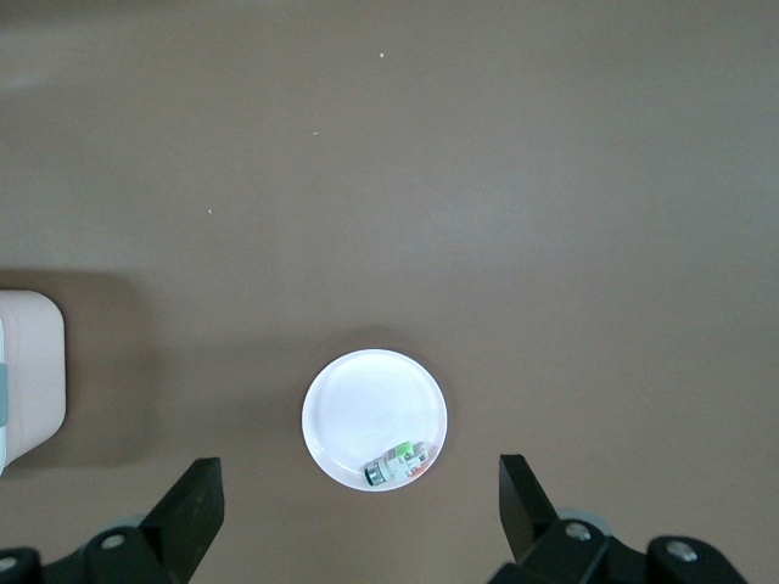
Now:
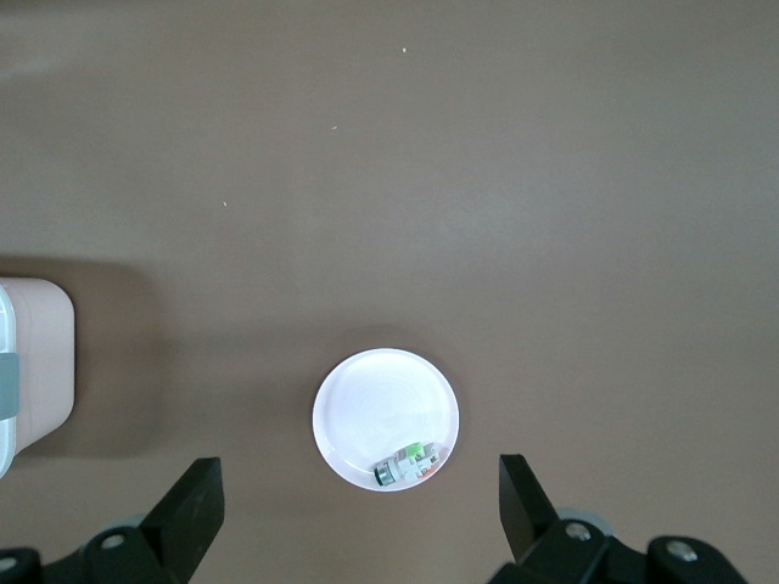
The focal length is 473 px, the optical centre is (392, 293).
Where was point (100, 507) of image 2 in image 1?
[95, 516]
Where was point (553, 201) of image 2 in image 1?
[533, 199]
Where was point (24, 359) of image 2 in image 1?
[14, 370]
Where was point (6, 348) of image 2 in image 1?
out of view
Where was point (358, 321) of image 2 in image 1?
[345, 323]
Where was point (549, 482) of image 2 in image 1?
[539, 477]
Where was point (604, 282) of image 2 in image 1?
[586, 278]
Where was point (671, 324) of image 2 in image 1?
[654, 317]
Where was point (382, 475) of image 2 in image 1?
[373, 475]
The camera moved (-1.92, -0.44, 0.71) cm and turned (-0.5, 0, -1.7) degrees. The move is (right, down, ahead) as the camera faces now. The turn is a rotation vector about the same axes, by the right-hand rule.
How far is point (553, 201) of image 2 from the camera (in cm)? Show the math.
Same point in image 1: (533, 199)
Lens distortion: small
Corrected for the turn = (533, 199) rotated by (0.5, 0, 1.7) degrees = (536, 199)
Disparity in x = 536 − 553 = -17 px
Pixels from centre = 536 − 392 = 144 px
Depth = (focal length × move right − pixels from centre × move ahead) / disparity = (473 × (-1.92) − 144 × 0.71) / (-17) = (-908.16 − 102.24) / (-17) = -1010.4 / (-17) = 59.4 cm
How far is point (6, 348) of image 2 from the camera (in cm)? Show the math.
Same point in image 1: out of view, so can't triangulate
Depth ≈ 45.7 cm
